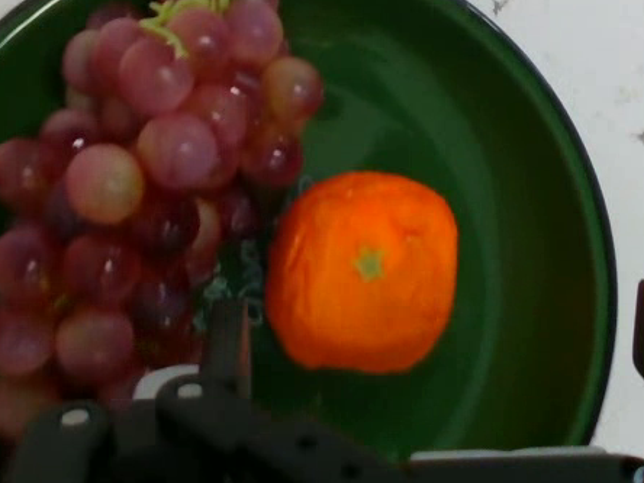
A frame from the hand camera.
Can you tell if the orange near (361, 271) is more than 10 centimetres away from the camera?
yes
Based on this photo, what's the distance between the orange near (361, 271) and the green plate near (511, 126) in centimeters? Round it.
~8 centimetres
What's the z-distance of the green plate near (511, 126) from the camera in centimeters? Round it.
~29 centimetres
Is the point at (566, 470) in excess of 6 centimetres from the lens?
yes
